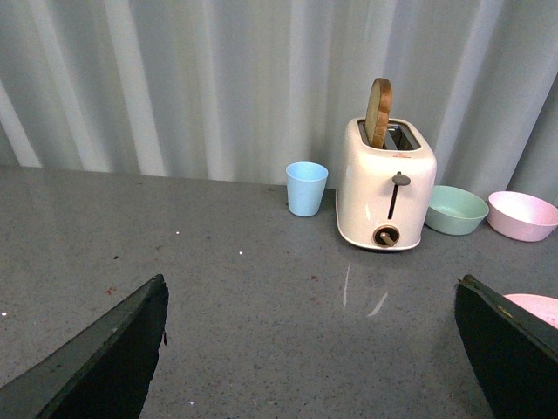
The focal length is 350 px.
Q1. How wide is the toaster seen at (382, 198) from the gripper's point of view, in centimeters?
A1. My estimate is 13.4cm.

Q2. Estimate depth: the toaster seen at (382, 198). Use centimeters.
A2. About 50.8cm from the camera.

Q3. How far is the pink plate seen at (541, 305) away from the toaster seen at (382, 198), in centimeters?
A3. Looks like 24.1cm.

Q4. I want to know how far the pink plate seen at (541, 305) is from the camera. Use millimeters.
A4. It's roughly 439mm from the lens.

